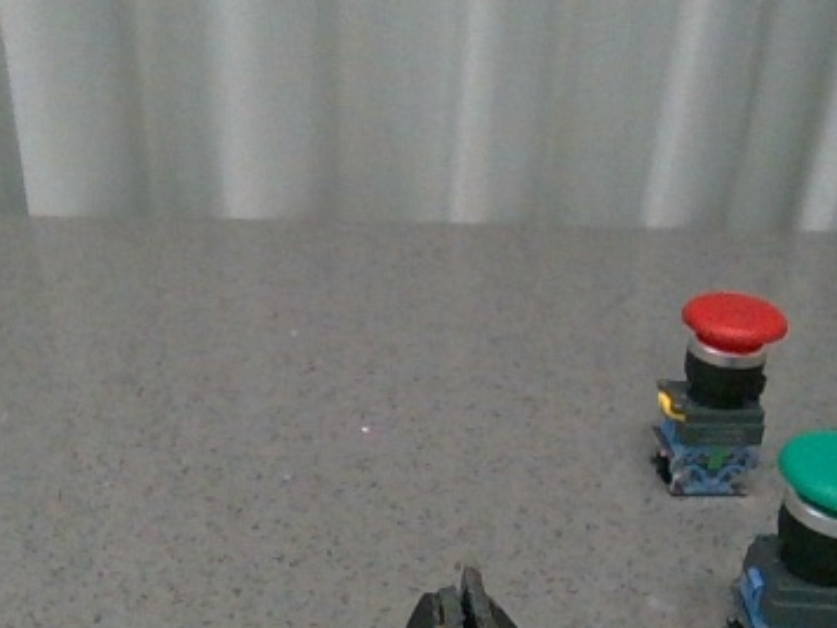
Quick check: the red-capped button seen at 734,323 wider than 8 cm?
no
